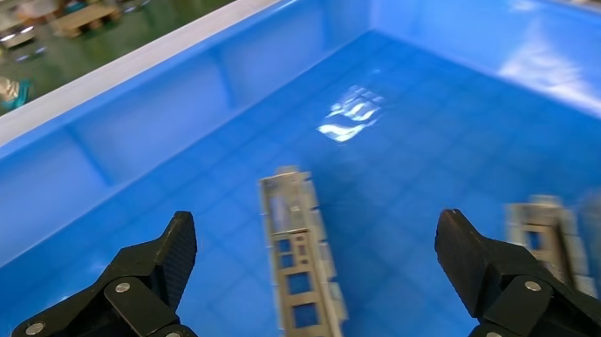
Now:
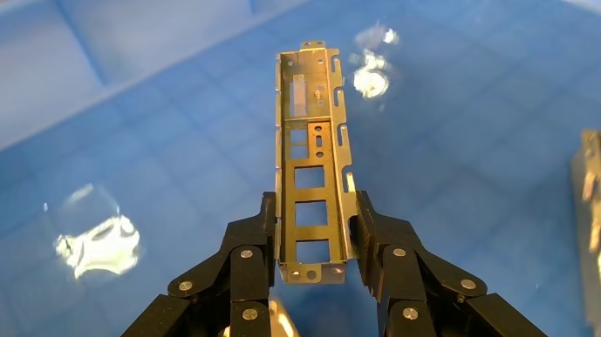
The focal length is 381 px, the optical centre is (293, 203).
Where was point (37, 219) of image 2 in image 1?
hidden
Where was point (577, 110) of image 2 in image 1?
[508, 178]
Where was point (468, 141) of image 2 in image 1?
[422, 213]
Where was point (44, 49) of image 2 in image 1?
[55, 166]
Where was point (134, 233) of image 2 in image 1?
hidden
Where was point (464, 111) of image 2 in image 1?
[417, 186]
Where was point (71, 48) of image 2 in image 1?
[78, 161]
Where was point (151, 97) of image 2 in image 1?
[148, 193]
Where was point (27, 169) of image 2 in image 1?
[43, 269]
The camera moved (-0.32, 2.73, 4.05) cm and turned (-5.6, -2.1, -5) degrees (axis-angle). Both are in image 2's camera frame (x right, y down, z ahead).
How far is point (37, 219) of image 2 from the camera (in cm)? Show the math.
Same point in image 1: hidden, so can't triangulate
Estimated depth ≈ 21.7 cm
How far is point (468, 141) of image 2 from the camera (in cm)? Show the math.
Same point in image 1: (422, 213)
Lens distortion: small
Corrected for the turn = (422, 213) rotated by (5.6, 2.1, 5) degrees = (438, 188)
Shift in y = 188 - 141 = 47 px
Pixels from centre = 188 - 203 = -15 px
Depth = (focal length × move down - pixels from centre × move ahead) / shift = (381 × 2.73 - (-15) × 4.05) / 47 = (1040.13 - (-60.75)) / 47 = 1100.88 / 47 = 23.4 cm
